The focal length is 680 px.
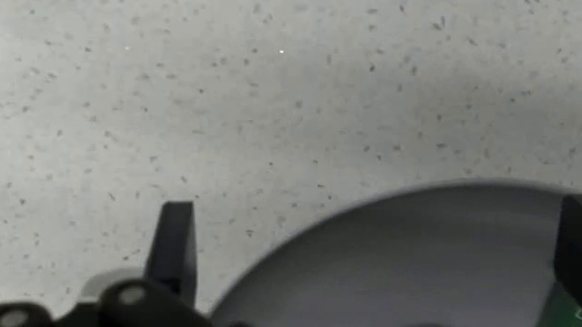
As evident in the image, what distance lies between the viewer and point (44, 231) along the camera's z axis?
0.950ft

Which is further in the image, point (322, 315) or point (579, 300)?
point (322, 315)

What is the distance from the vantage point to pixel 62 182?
11.10 inches

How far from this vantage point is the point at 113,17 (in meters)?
0.258

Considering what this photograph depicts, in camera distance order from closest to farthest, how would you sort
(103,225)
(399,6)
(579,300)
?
(579,300) < (399,6) < (103,225)

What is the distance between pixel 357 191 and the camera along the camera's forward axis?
0.952 ft

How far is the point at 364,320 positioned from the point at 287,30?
0.451 feet

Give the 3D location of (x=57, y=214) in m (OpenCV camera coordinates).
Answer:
(-0.101, 0.022, 0.287)

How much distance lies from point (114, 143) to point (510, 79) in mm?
163

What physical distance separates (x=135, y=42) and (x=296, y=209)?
0.097 meters

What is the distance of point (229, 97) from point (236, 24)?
0.029m

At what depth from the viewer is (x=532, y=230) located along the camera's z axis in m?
0.300

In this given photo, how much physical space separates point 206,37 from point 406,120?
0.287ft

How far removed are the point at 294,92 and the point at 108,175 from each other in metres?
0.086

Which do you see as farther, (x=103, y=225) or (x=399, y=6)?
(x=103, y=225)

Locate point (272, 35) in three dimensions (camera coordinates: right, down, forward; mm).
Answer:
(-8, -50, 264)

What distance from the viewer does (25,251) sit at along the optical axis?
293 mm

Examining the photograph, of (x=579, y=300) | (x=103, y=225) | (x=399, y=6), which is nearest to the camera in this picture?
(x=579, y=300)

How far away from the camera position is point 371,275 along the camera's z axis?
0.303 metres

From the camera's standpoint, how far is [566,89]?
0.917 ft

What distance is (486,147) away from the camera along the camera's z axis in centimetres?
28.6

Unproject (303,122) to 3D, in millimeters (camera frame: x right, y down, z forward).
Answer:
(5, -17, 278)

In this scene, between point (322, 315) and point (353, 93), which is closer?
point (353, 93)
